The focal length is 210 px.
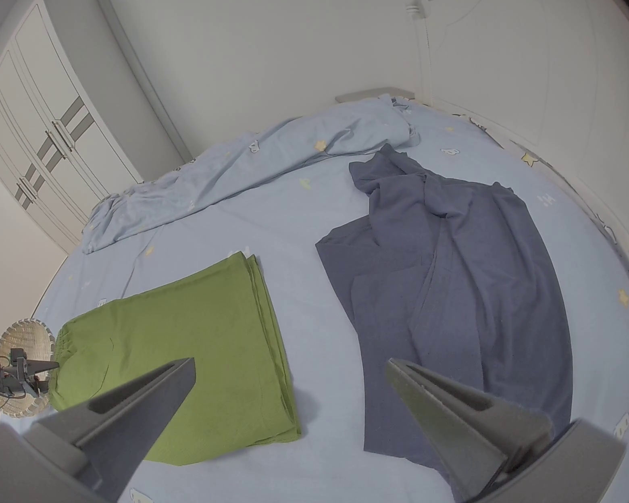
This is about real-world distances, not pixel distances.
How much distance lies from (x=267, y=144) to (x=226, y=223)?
28.2 cm

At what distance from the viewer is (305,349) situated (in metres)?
0.22

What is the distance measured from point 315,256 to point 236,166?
1.288 feet

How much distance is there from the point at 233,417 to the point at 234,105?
5.244 ft

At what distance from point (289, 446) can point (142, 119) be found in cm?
171.0

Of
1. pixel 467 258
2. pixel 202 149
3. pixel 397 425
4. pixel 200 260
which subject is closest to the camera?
pixel 397 425

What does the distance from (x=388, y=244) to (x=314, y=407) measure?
21.8cm

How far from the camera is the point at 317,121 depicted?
56.4 cm

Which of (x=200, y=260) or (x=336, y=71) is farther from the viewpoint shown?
(x=336, y=71)

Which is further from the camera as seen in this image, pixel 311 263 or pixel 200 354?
pixel 311 263

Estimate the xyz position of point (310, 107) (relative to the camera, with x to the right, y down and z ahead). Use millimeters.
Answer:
(-2, -967, 1246)

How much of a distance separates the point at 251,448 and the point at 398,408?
0.15 metres

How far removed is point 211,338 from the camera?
0.24 m

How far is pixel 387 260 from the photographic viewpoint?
0.27 metres

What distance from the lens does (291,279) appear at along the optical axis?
29.4 cm

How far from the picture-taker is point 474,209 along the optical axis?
0.29 meters

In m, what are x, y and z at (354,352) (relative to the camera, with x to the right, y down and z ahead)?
(0.045, 0.107, 0.210)

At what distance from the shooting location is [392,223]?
0.30 metres

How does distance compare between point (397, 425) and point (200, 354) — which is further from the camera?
point (200, 354)

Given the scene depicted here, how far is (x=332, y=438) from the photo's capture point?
15.3 cm

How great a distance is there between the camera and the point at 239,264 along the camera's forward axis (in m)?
0.31

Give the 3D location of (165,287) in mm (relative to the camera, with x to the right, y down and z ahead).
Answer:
(-270, 64, 318)

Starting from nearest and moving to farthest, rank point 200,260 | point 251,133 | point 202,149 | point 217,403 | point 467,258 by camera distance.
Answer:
point 217,403 → point 467,258 → point 200,260 → point 251,133 → point 202,149
